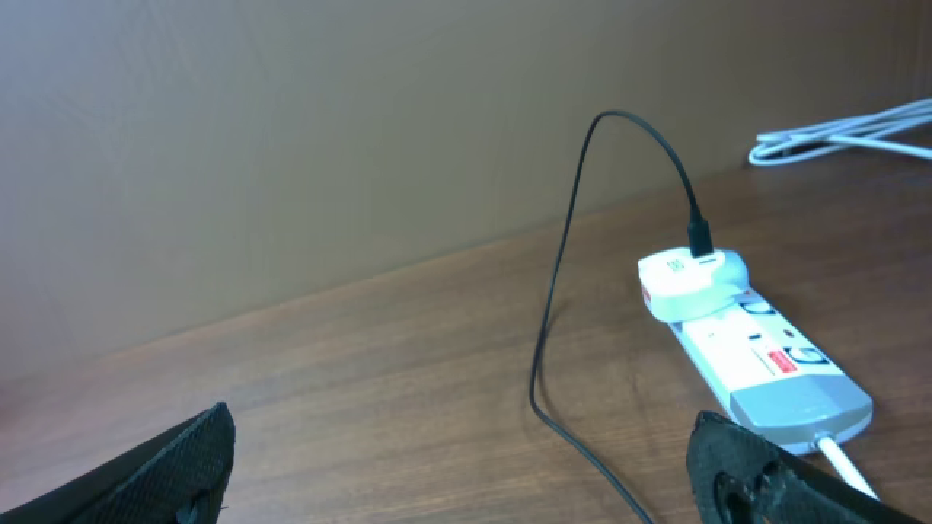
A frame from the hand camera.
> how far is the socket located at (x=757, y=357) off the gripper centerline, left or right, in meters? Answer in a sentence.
With respect to the gripper tips, the lateral displacement of the socket located at (x=757, y=357) is 0.183m to the right.
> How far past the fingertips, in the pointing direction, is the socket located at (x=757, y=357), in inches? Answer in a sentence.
Looking down the gripper's axis, the fingertips are behind the socket located at (x=757, y=357) by 6.7in.
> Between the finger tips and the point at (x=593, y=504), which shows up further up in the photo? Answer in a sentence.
In the photo, the finger tips appear further up.
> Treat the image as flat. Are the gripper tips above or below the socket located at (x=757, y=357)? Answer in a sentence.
The gripper tips appear below the socket located at (x=757, y=357) in the image.
